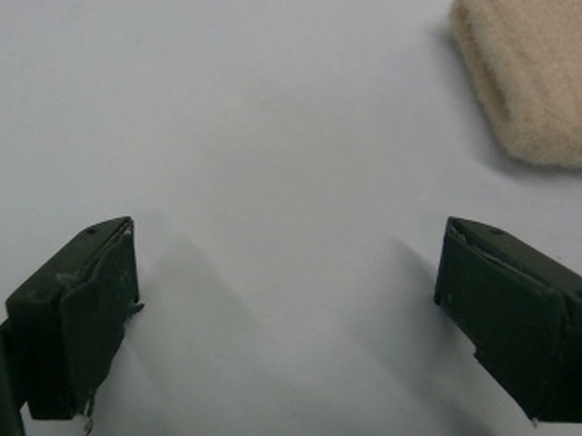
> Let me know whether the spot at pixel x=151, y=31 is farther from the camera than 8 cm. (yes/no)
Yes.
> How much greater is the camera distance to the spot at pixel x=573, y=68 than to the spot at pixel x=408, y=369? (Unit: centimeters) Round it.
3
> Kindly provide the distance between the spot at pixel x=408, y=369 and the spot at pixel x=573, y=68. (Unit: centimeters) Round it.
10
> Need depth of the spot at pixel x=304, y=46 from the camera. (Unit: centimeters) Round it.
15
> Estimate how far from the lens the spot at pixel x=33, y=291 is. (Unit: centimeters) Round it.
6
